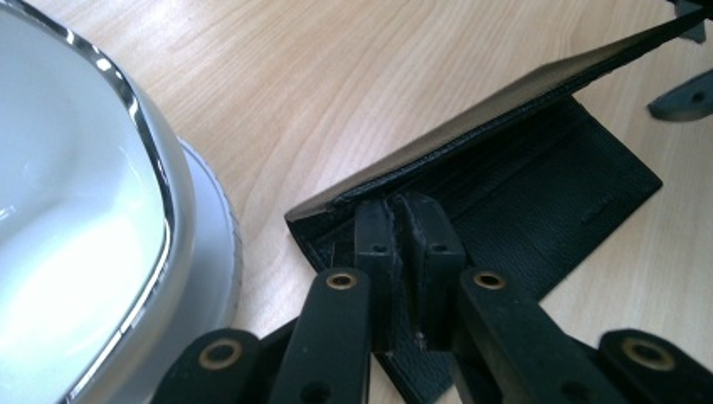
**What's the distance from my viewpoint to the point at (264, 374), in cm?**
Maybe 6.0 centimetres.

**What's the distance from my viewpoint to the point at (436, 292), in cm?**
Maybe 7.7 centimetres.

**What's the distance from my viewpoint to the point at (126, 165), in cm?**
Maybe 15.1 centimetres.

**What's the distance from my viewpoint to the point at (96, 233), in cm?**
Maybe 15.4 centimetres.

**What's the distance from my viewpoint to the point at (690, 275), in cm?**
Maybe 19.6 centimetres.

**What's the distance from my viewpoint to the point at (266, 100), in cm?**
Maybe 21.5 centimetres.

